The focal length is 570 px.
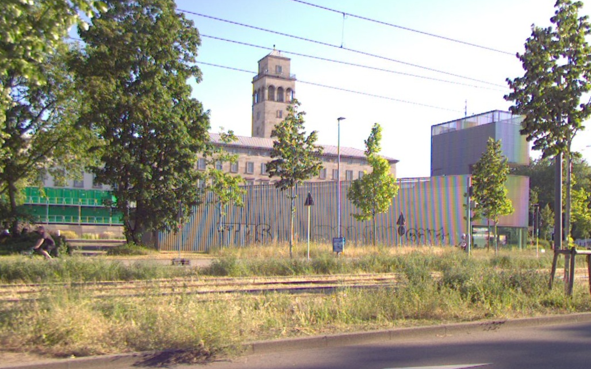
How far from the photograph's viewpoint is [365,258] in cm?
2006

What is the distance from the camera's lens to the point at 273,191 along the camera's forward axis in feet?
146

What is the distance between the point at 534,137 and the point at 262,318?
744cm

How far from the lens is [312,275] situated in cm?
1537

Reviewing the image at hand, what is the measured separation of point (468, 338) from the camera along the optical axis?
7224mm

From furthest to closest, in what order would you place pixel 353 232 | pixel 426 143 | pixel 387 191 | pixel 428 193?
1. pixel 426 143
2. pixel 428 193
3. pixel 353 232
4. pixel 387 191

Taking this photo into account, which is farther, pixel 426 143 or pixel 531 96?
pixel 426 143

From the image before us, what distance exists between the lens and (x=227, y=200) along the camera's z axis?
140ft

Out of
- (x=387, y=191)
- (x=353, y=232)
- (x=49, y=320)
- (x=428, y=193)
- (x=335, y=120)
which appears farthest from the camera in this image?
(x=428, y=193)

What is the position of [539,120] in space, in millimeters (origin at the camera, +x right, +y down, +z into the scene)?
(4792, -1202, 11286)

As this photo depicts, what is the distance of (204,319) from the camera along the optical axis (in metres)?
6.37

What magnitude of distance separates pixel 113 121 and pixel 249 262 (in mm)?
20936

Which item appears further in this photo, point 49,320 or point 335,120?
point 335,120

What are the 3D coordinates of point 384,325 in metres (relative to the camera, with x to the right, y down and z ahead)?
(1.16, 1.78, 7.32)

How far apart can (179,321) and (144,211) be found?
28.2m

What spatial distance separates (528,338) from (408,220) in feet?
144

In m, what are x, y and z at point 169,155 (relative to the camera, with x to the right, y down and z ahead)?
(-8.11, -1.78, 36.54)

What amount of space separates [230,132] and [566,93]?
2587cm

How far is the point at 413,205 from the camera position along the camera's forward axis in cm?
5084

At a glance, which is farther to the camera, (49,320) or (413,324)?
(413,324)

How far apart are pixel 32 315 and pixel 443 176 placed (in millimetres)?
49152

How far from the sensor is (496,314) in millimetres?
8447

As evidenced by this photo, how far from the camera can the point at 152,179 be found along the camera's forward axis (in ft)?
111
